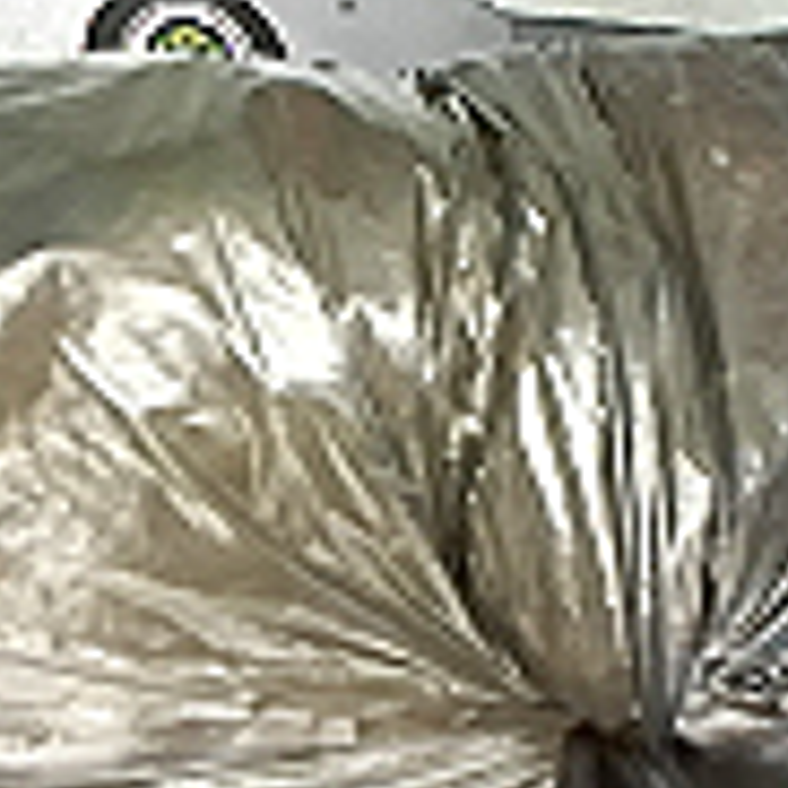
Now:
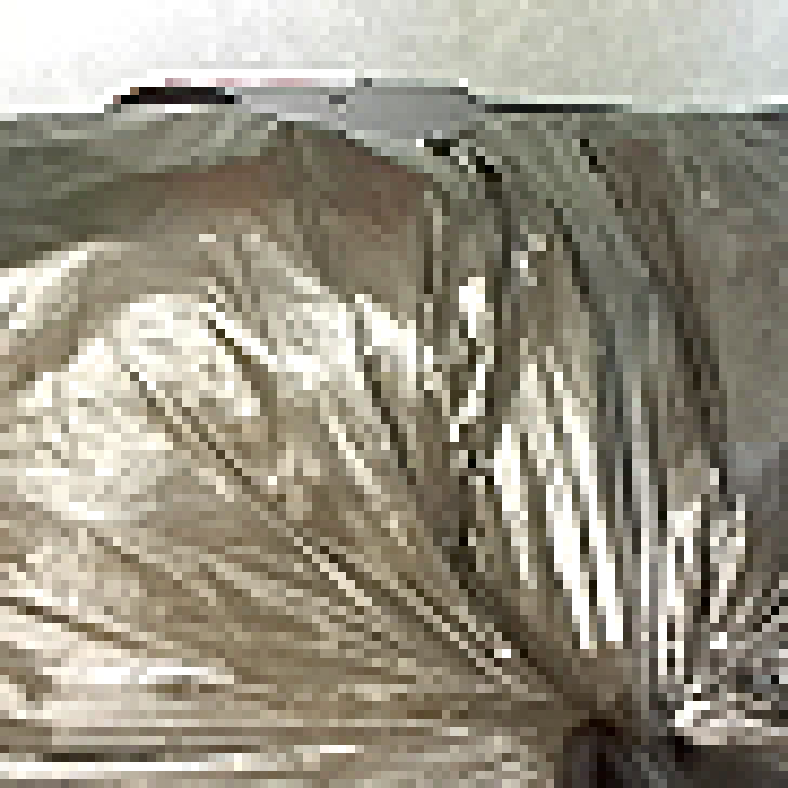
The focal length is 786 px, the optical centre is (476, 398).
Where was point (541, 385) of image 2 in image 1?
moved
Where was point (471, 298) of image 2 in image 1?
moved
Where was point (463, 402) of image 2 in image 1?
moved
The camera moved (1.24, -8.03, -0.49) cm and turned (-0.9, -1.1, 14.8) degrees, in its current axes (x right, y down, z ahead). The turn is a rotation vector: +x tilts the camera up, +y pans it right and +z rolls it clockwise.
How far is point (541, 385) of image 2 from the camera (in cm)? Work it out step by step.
In image 1: it moved, so can't triangulate
Depth by eye ≈ 12.6 cm
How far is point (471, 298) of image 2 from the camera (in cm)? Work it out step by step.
In image 1: it moved, so can't triangulate
Depth by eye ≈ 12.8 cm
